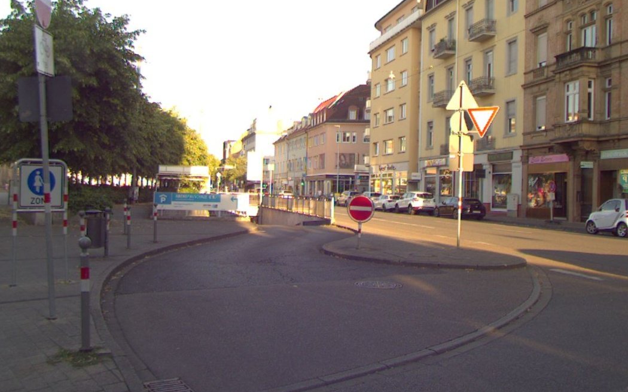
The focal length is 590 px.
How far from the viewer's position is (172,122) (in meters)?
50.0

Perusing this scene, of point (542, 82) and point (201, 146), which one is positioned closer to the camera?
point (542, 82)

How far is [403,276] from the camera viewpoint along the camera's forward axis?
10310 millimetres

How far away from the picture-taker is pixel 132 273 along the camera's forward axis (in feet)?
31.7

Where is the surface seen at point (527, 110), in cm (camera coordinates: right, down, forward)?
(1347, -523, 3801)

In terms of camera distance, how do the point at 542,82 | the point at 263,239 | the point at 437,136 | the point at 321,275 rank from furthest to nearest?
the point at 437,136
the point at 542,82
the point at 263,239
the point at 321,275

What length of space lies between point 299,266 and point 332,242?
3.53 m

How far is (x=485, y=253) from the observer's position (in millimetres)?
13330

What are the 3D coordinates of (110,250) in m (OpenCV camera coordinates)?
(-4.23, 1.08, 12.07)

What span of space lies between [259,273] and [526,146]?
104ft

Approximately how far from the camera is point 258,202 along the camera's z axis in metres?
43.6

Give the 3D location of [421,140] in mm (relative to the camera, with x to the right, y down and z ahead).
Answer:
(9529, -4834, 53378)

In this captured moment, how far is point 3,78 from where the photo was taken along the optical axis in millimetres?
16736

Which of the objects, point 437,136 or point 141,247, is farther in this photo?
point 437,136

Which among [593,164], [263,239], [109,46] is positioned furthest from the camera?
[593,164]

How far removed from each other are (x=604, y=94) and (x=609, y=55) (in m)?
2.12

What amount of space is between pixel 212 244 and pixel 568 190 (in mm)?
25822

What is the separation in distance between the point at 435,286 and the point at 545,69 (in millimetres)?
30693

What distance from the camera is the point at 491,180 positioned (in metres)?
43.0

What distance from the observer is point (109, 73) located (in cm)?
1769

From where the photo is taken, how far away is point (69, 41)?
16508 mm

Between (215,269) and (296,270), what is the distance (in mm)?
1429

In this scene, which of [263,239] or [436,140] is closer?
[263,239]
